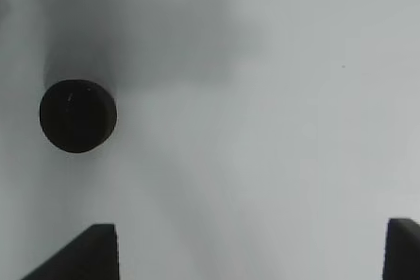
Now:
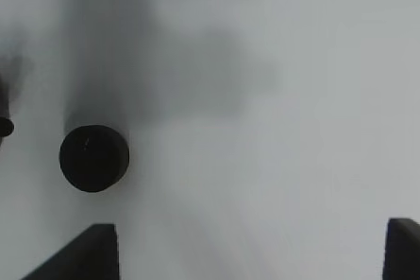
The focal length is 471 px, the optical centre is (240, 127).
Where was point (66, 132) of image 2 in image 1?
[47, 85]
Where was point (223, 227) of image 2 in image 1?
[212, 196]
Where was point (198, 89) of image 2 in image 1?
[195, 48]
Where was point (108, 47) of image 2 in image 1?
out of view
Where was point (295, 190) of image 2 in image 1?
[291, 163]
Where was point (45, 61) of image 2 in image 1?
[25, 3]
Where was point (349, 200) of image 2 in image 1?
[346, 176]
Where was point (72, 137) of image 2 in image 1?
[54, 91]
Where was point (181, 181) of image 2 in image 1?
[170, 145]
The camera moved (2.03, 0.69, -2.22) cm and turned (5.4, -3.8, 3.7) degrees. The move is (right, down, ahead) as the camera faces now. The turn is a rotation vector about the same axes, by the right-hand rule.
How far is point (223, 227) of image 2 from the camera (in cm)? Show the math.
Match in image 1: (212, 196)
Lens distortion: small
Without the rotation = (212, 196) rotated by (-5.4, 3.8, -3.7) degrees = (249, 243)
Disparity in x = 249 - 223 = 26 px
Pixels from centre = 249 - 240 = 9 px
Depth = (focal length * move right - pixels from centre * move ahead) / disparity = (471 * 2.03 - 9 * (-2.22)) / 26 = (956.13 - (-19.98)) / 26 = 976.11 / 26 = 37.5 cm
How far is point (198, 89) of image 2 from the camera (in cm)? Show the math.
Match in image 1: (195, 48)
Lens distortion: small
Without the rotation = (195, 48) rotated by (-5.4, 3.8, -3.7) degrees = (223, 95)
Disparity in x = 223 - 198 = 25 px
Pixels from centre = 223 - 240 = -17 px
Depth = (focal length * move right - pixels from centre * move ahead) / disparity = (471 * 2.03 - (-17) * (-2.22)) / 25 = (956.13 - 37.74) / 25 = 918.39 / 25 = 36.7 cm
